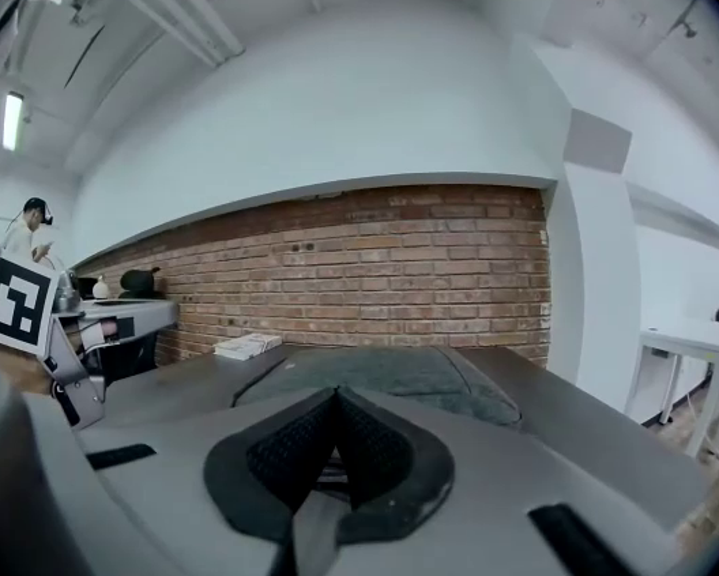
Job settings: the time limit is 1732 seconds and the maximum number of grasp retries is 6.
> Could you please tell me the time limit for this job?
1732 seconds
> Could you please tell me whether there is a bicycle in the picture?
No, there isn't.
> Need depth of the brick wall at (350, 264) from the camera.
About 34.0 inches
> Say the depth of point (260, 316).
About 36.2 inches
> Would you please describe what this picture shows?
A wide-angle view from a gripper shows a folded dark greenish-grey cloth on a grey surface in front of a brick and white wall, with a person in a dark cap and a black-and-white marker at the left.
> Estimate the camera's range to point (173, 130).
About 36.2 inches
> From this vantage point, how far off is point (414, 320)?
About 32.4 inches
